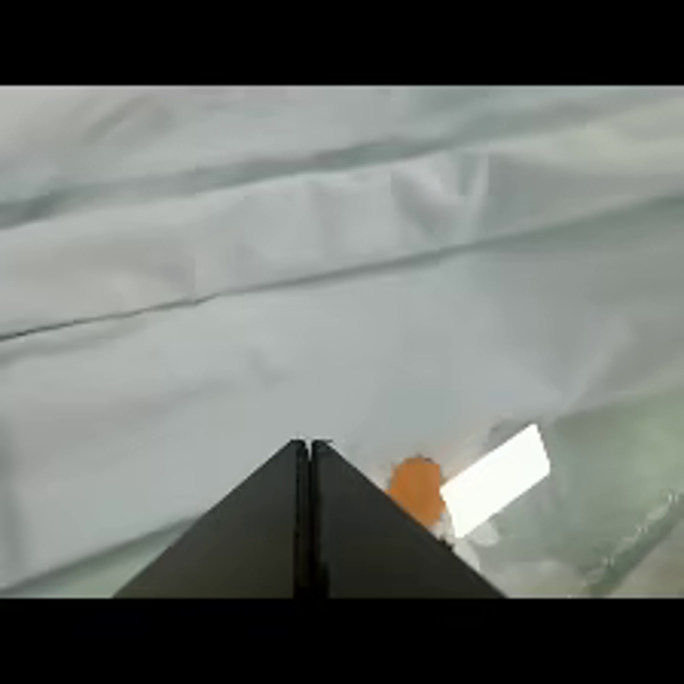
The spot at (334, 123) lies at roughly 34.5 centimetres from the camera.
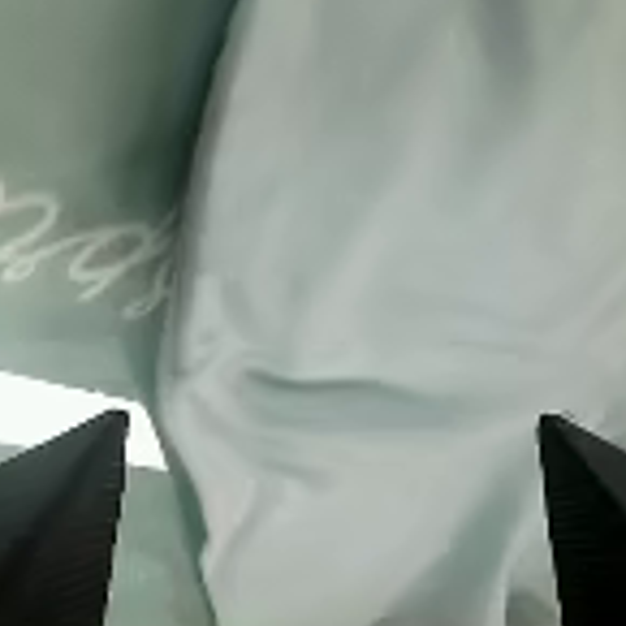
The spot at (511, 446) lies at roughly 33.5 centimetres from the camera.
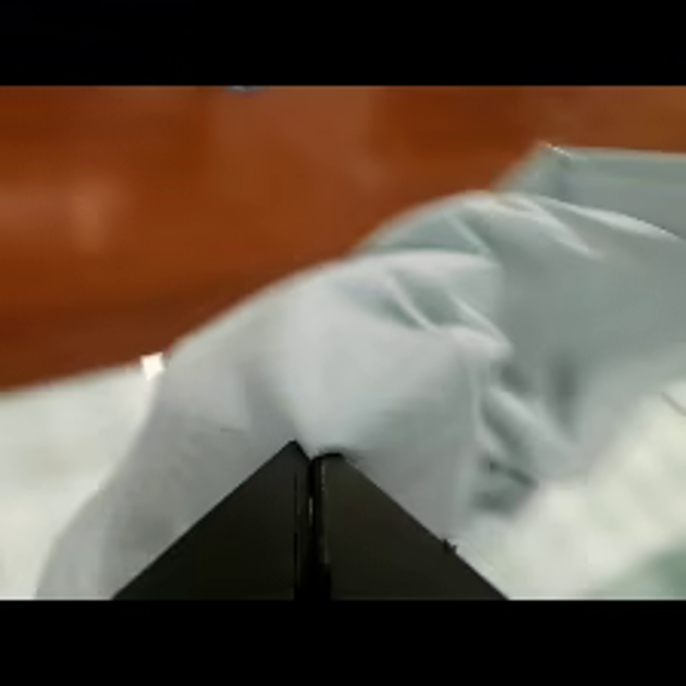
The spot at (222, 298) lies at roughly 85.9 centimetres from the camera.
